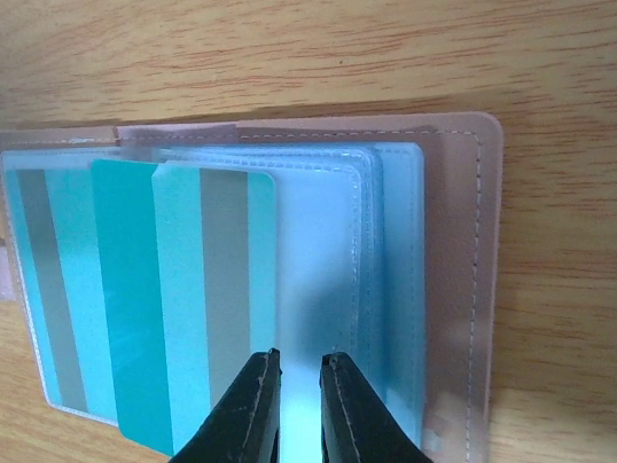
Question: Check whether the distance from the camera to the surface at (34, 346) exceeds 0.06 metres.
Answer: Yes.

Question: Check whether the distance from the camera to the surface at (189, 13) exceeds 0.05 metres.
Answer: Yes.

Question: Check whether the distance from the camera to the surface at (202, 342) exceeds 0.07 metres.
Answer: Yes.

Question: Check whether the distance from the camera to the surface at (210, 37) exceeds 0.2 metres.
Answer: No.

